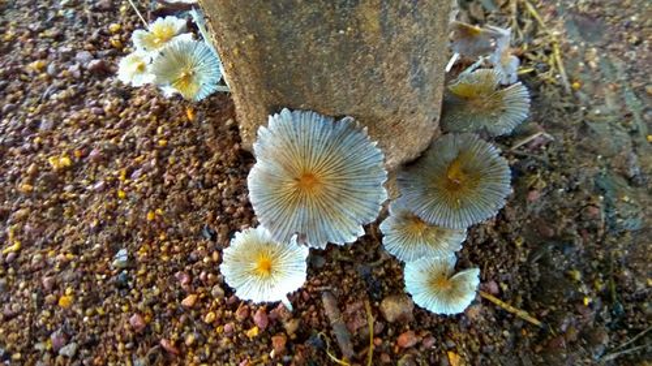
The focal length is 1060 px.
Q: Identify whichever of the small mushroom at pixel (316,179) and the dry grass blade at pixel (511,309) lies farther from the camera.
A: The dry grass blade, it's more distant.
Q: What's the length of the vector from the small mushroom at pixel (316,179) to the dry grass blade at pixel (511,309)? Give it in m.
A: Best guess: 0.061 metres.
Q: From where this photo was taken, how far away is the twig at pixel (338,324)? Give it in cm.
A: Approximately 22.6 centimetres.
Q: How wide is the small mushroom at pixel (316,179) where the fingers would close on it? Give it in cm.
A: I'd say 2.7 centimetres.
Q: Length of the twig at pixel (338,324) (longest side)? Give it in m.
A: Maybe 0.015 metres.
